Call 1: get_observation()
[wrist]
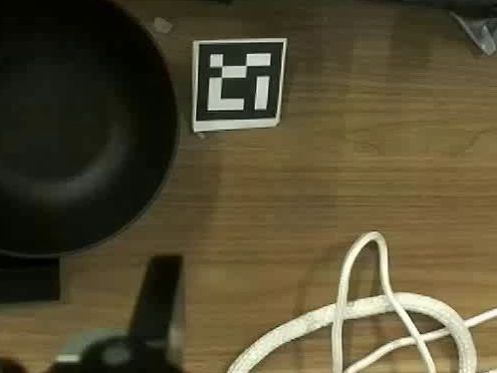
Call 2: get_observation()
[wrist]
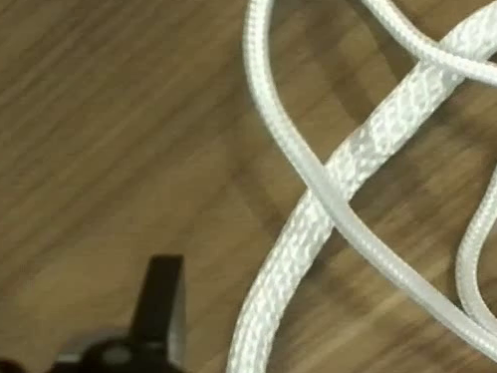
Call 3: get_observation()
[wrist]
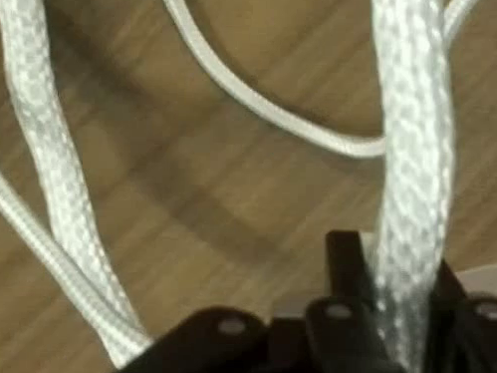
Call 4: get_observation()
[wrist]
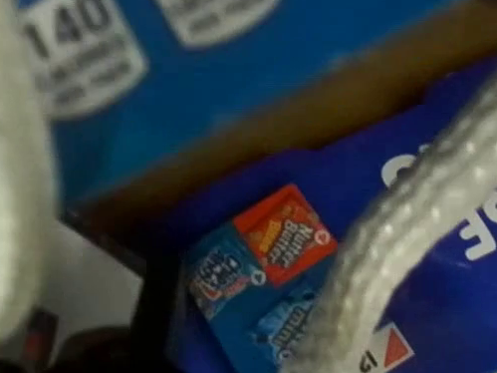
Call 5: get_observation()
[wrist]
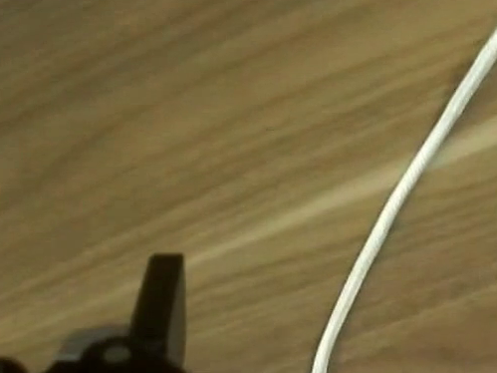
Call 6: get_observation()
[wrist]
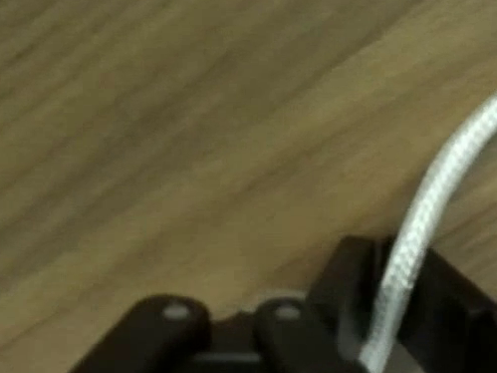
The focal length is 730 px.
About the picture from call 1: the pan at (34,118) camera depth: 51.2 cm
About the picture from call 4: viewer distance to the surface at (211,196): 24.0 cm
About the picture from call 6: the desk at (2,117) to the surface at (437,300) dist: 9.2 cm
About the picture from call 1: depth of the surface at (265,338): 55.7 cm
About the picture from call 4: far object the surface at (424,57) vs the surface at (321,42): the surface at (424,57)
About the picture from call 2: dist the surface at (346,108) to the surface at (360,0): 3.4 cm
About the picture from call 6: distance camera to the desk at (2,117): 14.6 cm
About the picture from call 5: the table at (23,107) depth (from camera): 30.9 cm
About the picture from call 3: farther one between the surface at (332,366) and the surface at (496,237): the surface at (496,237)
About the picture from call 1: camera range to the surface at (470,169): 58.3 cm
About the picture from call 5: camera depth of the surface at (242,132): 31.3 cm
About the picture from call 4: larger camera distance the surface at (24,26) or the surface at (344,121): the surface at (344,121)
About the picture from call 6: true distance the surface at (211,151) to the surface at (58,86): 3.4 cm
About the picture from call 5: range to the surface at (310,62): 30.4 cm
